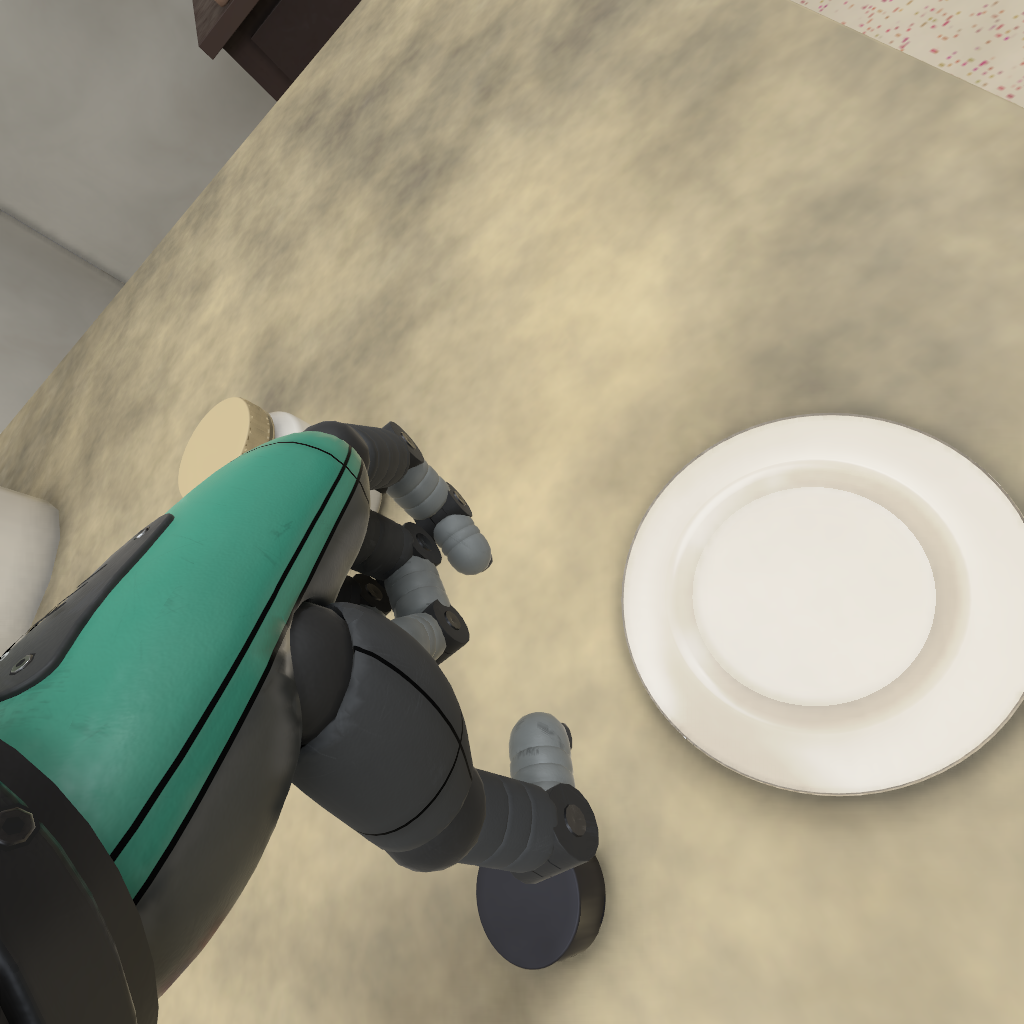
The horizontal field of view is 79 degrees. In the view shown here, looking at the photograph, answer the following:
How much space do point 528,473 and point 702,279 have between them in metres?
0.150

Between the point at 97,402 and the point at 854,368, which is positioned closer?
the point at 854,368

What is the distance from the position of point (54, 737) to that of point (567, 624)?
0.914ft

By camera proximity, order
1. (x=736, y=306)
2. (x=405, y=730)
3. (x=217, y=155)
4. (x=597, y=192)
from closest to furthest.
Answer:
(x=405, y=730) → (x=736, y=306) → (x=597, y=192) → (x=217, y=155)

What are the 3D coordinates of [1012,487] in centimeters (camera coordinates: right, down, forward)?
(19.4, -0.9, 24.2)

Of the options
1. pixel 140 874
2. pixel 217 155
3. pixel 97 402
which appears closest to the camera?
pixel 140 874

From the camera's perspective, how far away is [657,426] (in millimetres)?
343

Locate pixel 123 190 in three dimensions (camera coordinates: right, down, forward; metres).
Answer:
(-1.660, -1.374, 2.670)

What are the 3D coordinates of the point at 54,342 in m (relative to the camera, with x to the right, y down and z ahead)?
(-1.735, -0.643, 2.370)

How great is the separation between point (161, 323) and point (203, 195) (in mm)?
234

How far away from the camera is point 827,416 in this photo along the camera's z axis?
279mm

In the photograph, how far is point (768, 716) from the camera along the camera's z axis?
253 millimetres

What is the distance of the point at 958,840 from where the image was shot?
0.216 meters

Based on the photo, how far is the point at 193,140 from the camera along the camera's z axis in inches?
103.16

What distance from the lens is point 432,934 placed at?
0.315 m

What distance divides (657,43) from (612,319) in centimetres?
23.5

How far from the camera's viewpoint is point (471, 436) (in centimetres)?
42.4

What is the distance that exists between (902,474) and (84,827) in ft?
0.926

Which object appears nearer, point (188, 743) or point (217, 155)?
point (188, 743)

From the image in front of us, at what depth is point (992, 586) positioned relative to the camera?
225 millimetres

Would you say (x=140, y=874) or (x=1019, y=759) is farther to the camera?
(x=1019, y=759)

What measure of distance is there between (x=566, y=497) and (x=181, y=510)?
10.58 inches

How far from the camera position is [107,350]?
937 millimetres
